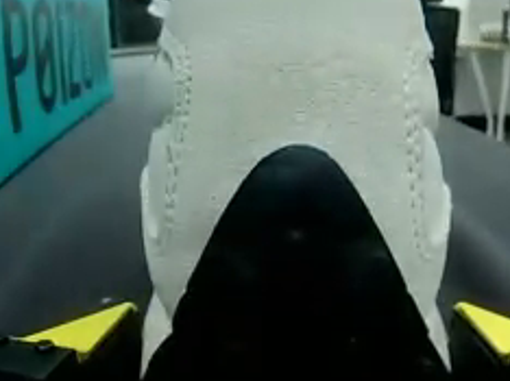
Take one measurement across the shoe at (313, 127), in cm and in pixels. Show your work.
Actual span ≈ 6.7 cm
Opposite edges: (158, 127), (434, 127)
Apparent span = 434 − 158 = 276 px
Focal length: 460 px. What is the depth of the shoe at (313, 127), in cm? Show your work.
Depth = focal length × actual span / apparent span = 460 × 6.7 / 276 = 11.2 cm
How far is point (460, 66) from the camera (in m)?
3.173
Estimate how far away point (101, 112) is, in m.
0.509
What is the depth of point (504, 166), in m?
0.307
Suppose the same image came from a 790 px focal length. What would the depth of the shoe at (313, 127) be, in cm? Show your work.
Depth = focal length × actual span / apparent span = 790 × 6.7 / 276 = 19.2 cm
